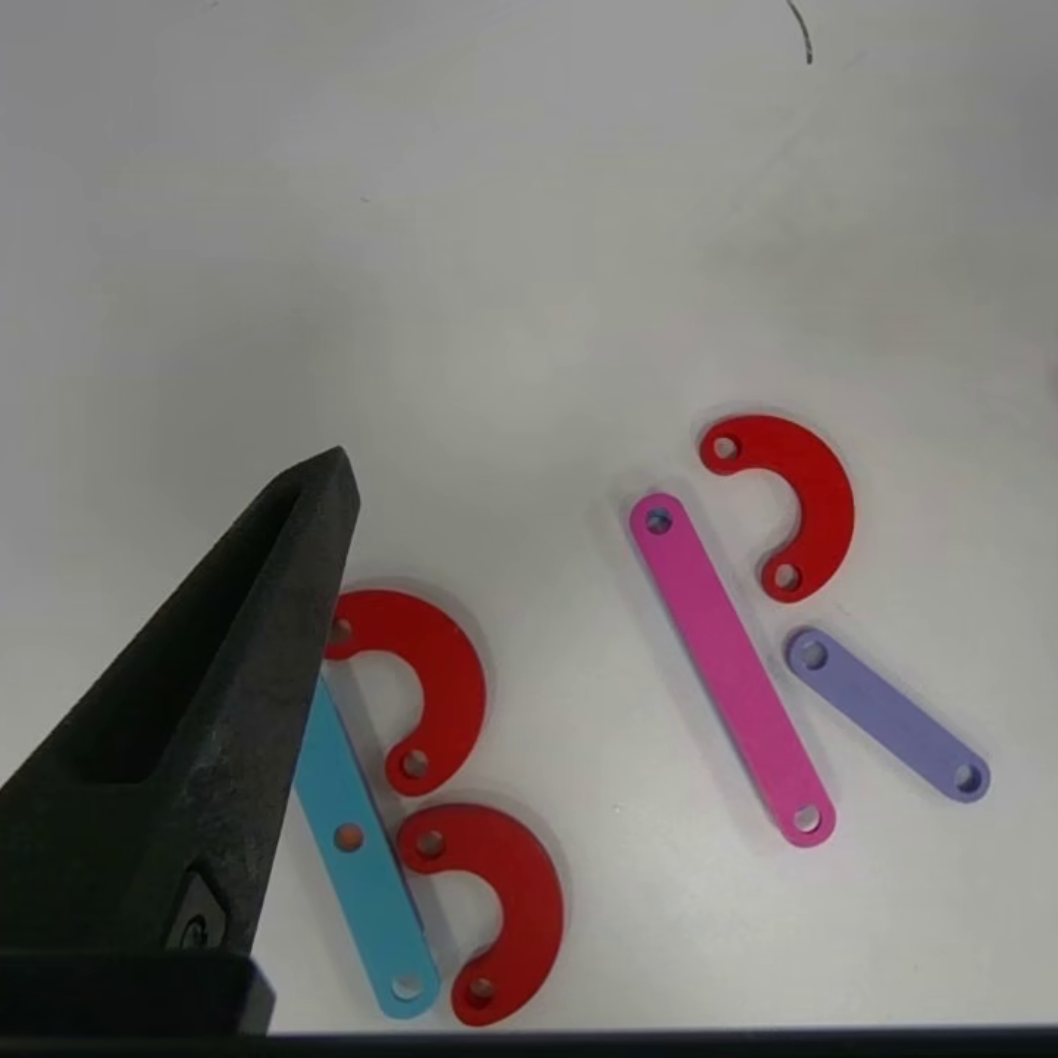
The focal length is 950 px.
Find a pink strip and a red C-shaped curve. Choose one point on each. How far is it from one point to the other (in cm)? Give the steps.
Pink strip: at (728, 663), depth ≈ 32.3 cm
Red C-shaped curve: at (754, 443), depth ≈ 34.2 cm
Gap across the image ≈ 7.7 cm
Depth gap = 34.2 − 32.3 = 1.9 cm
Distance = √(gap across the image² + depth gap²) = √(7.7² + 1.9²) = 7.9 cm
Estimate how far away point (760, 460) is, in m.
0.34
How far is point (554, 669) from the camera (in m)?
0.33
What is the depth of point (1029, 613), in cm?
35.1
